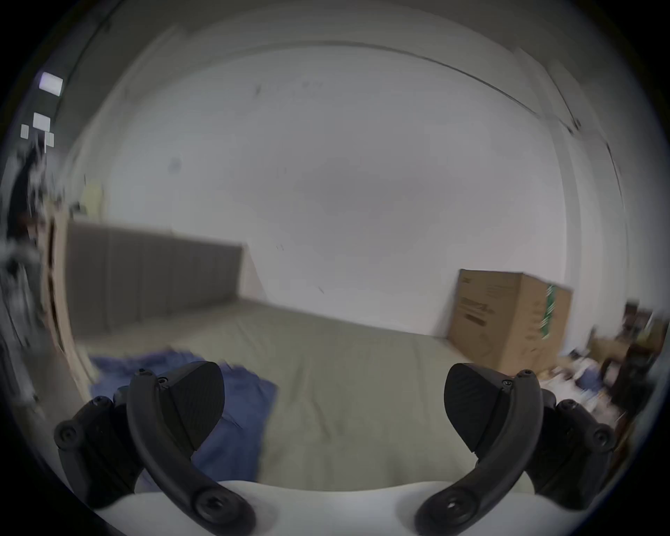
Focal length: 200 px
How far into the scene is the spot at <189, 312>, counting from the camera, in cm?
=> 79.5 centimeters
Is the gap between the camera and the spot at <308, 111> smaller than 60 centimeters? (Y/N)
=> N
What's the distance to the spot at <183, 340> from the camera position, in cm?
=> 54.6 centimeters
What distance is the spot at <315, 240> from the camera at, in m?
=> 1.198 meters
